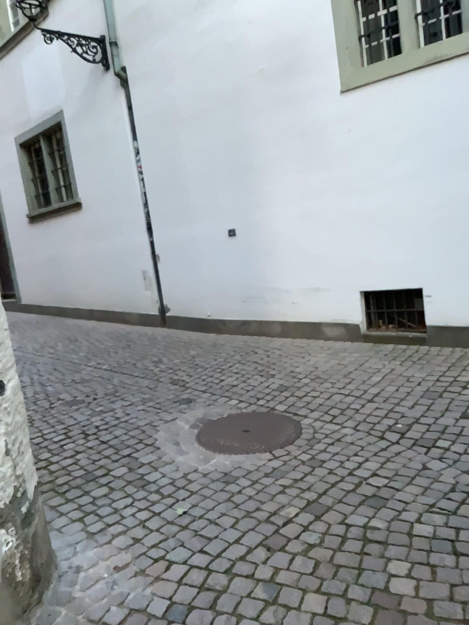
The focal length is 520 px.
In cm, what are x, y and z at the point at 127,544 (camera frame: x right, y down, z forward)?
(-48, 108, 236)

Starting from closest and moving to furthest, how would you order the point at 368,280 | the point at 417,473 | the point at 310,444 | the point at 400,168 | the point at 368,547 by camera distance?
1. the point at 368,547
2. the point at 417,473
3. the point at 310,444
4. the point at 400,168
5. the point at 368,280

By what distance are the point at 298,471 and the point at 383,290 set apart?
2463 mm

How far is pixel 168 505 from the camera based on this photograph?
266cm

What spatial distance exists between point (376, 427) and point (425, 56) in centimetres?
304

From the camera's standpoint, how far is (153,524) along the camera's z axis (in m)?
2.50

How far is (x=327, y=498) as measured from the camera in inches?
102

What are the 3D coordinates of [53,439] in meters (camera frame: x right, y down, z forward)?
(-1.25, 0.93, 3.63)

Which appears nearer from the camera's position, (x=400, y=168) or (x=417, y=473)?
(x=417, y=473)

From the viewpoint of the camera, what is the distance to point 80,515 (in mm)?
2639

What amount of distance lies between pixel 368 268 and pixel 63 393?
3.06 m

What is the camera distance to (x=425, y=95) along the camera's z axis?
14.2 feet

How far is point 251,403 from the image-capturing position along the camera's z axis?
13.4ft

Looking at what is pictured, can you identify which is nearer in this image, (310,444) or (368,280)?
(310,444)

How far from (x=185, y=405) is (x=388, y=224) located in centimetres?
243

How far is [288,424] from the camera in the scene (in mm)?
3609

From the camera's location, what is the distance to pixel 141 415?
4.02 meters

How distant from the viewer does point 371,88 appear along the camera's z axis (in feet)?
15.1

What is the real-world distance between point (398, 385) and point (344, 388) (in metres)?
0.41

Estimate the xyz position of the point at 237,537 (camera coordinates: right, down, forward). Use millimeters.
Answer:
(16, 1035, 2334)

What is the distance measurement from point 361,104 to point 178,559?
4049 millimetres

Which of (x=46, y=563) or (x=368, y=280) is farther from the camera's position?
(x=368, y=280)

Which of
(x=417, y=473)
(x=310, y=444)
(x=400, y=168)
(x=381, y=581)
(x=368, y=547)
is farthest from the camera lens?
(x=400, y=168)
